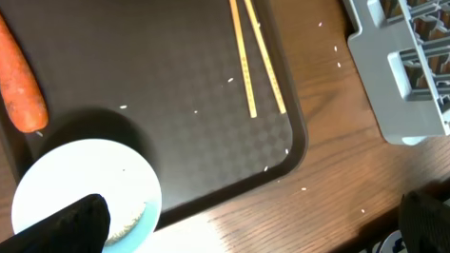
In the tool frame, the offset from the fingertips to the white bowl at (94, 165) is 15.8cm left, 12.2cm down and 17.4cm forward.
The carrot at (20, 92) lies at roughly 27.5cm from the camera.
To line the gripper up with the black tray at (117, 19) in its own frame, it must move 0.4cm up.
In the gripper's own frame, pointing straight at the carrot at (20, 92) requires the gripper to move down.
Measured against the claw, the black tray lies left.
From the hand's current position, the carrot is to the left.
